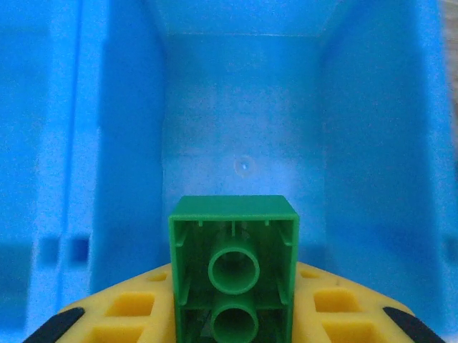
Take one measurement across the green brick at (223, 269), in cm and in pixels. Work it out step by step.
Real size: about 3.1 cm
Edge pixels: (172, 269), (295, 269)
Size in pixels = 295 - 172 = 123 px
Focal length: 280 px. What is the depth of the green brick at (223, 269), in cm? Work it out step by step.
Depth = focal length * real size / size in pixels = 280 * 3.1 / 123 = 7.1 cm
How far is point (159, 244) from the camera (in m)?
0.199
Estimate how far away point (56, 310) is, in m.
0.098
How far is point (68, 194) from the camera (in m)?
0.104
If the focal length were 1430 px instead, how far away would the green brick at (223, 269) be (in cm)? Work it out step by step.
Depth = focal length * real size / size in pixels = 1430 * 3.1 / 123 = 36.0 cm
